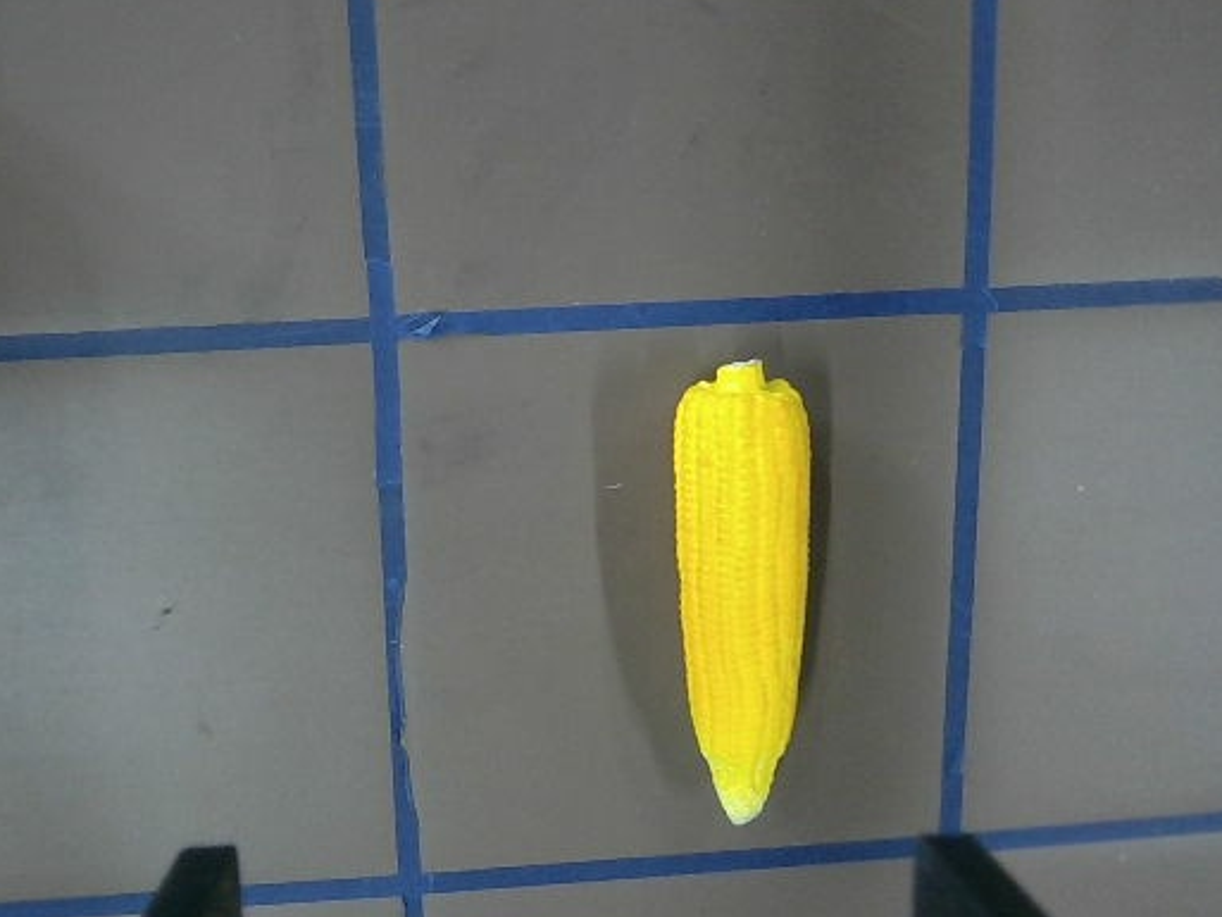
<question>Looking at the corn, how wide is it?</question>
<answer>Roughly 4.5 centimetres.</answer>
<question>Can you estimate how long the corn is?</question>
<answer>About 18.9 centimetres, I think.</answer>
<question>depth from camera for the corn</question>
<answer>I'd say 40.2 centimetres.</answer>
